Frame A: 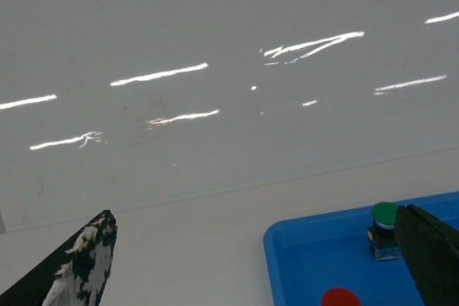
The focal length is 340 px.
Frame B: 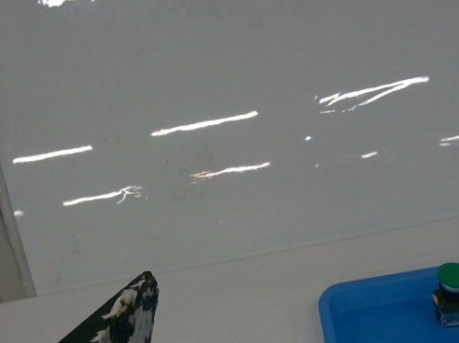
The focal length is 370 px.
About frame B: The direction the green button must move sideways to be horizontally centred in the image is left.
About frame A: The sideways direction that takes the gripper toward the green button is right.
